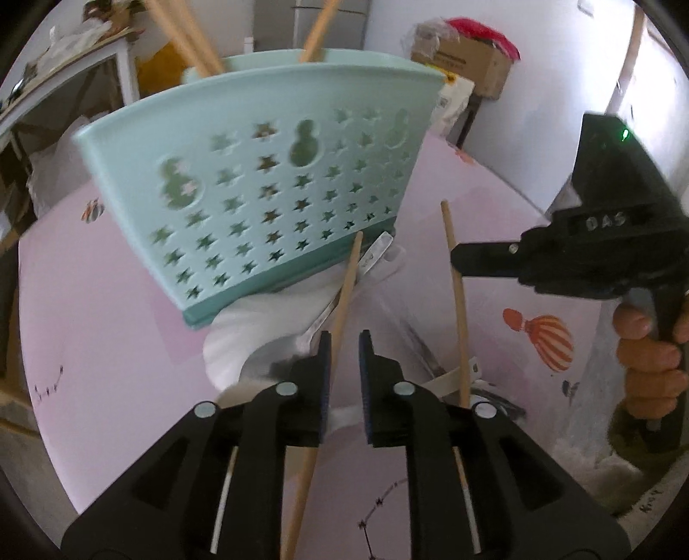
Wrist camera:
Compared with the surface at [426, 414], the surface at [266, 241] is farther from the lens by 8.0 cm.
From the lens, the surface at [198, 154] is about 8.2 cm away.
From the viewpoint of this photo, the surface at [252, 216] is 12.5 cm away.
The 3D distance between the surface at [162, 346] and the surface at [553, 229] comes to 23.7 cm.
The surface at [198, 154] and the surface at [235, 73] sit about 3.4 cm from each other.
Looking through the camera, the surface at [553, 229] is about 9.5 cm away.
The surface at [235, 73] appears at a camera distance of 6.6 cm.
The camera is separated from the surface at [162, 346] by 14.2 cm.
